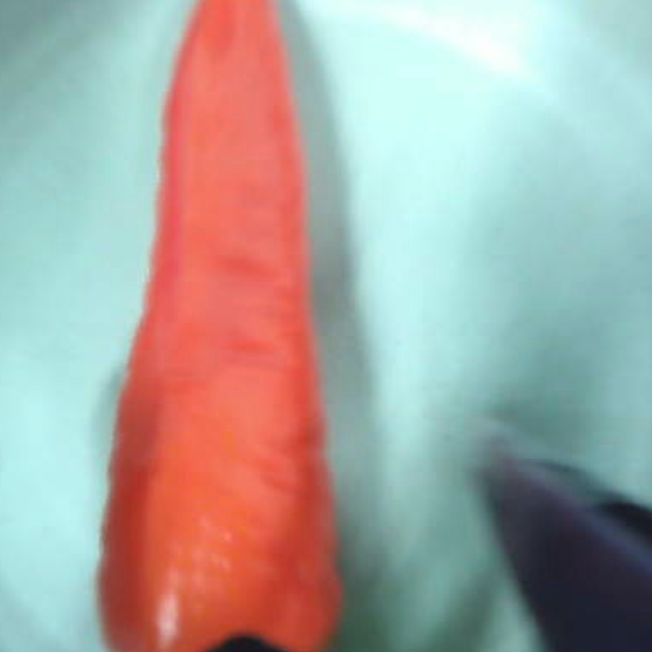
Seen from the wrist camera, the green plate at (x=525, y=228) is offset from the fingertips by six centimetres to the right.
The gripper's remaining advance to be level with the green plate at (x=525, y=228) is three centimetres.
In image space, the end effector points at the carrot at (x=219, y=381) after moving up.
